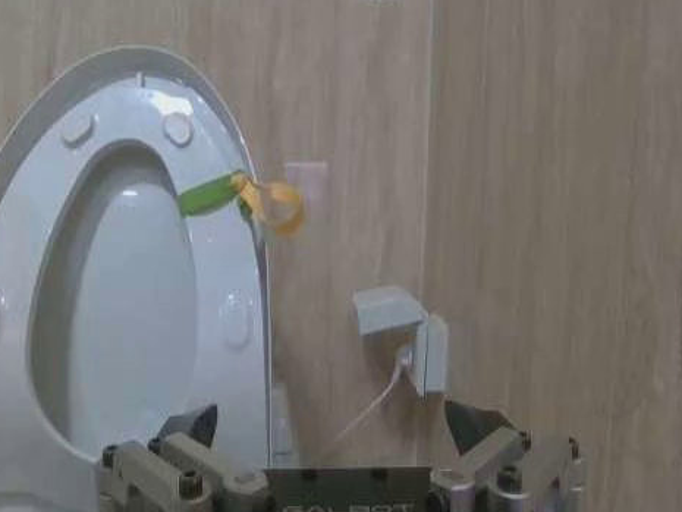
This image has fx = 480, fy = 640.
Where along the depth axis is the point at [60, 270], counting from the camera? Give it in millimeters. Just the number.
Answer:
579
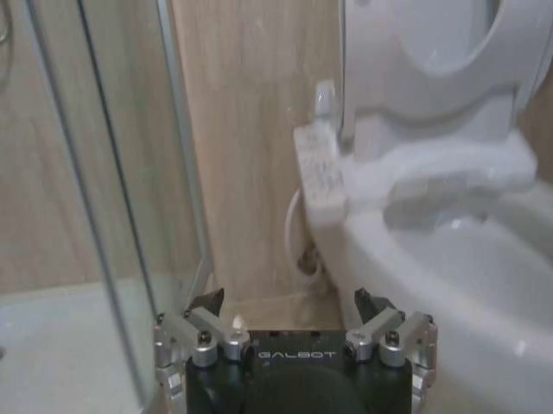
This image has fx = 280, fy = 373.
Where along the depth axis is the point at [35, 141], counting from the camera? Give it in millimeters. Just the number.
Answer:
845
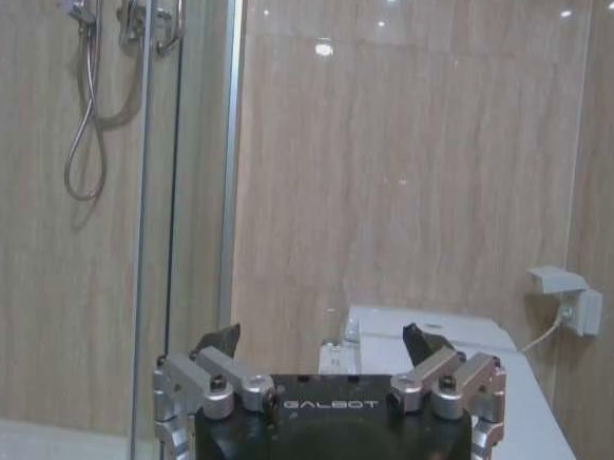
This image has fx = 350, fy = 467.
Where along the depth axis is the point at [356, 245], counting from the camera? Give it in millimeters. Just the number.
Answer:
1082
